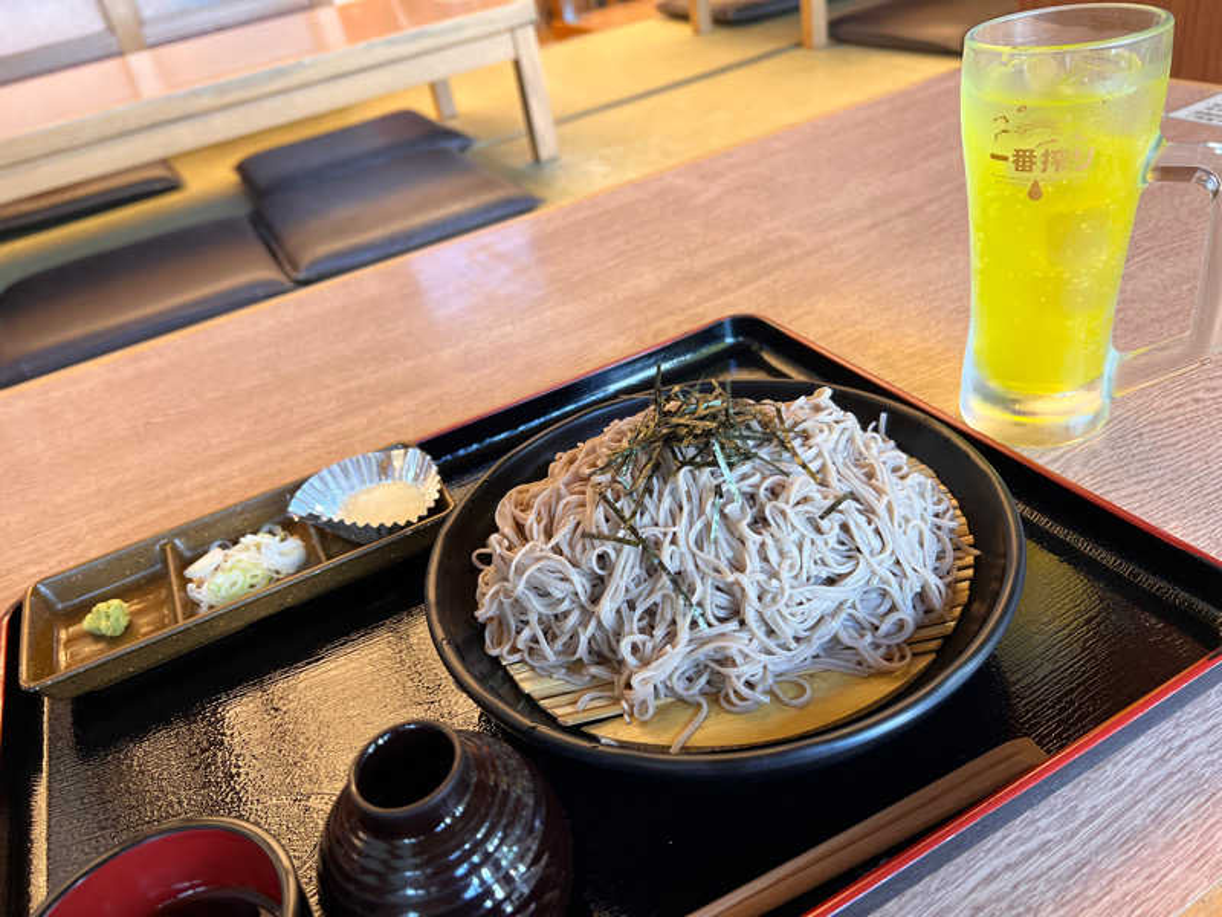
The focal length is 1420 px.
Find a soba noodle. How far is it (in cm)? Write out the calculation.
Pixel: (727, 567)
Edges: (480, 604), (952, 535)
Span in the image = √((952 - 480)² + (604 - 535)²) = 477 px
Physical span ≈ 19.3 cm
Distance from the camera = focal length · physical span / span in the image = 1420 · 19.3 / 477 = 57.5 cm
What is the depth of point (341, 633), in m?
0.625
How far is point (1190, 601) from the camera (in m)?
0.571
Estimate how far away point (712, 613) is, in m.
0.571
